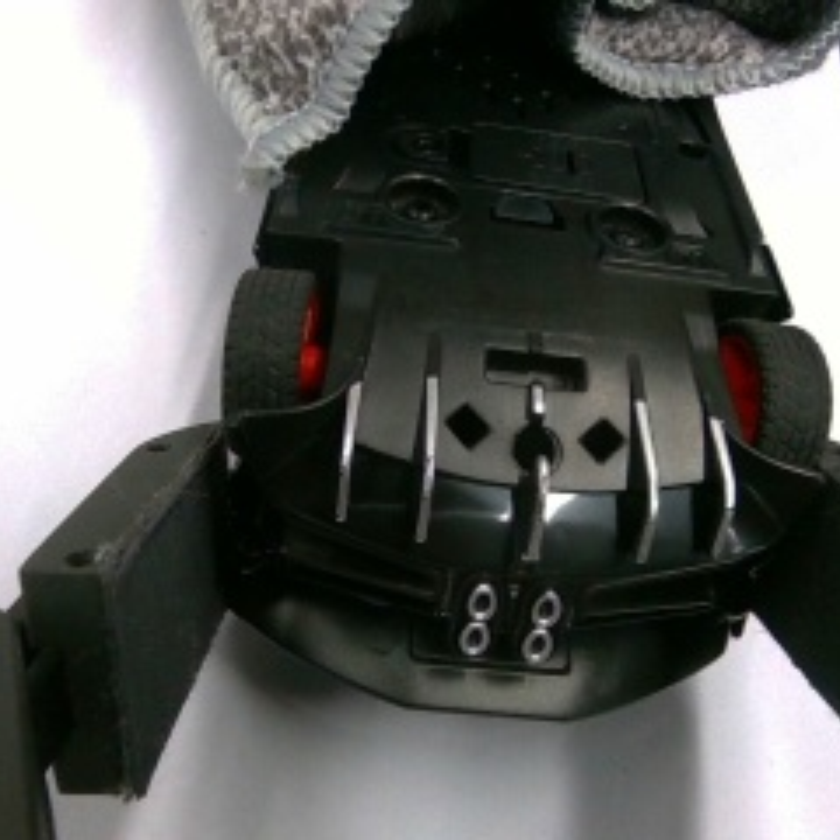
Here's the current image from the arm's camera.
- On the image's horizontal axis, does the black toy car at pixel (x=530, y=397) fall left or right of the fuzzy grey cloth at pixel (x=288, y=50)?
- Right.
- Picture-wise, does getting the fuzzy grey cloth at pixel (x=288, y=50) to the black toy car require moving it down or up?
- Down.
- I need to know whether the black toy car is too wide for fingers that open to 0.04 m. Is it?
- Yep.
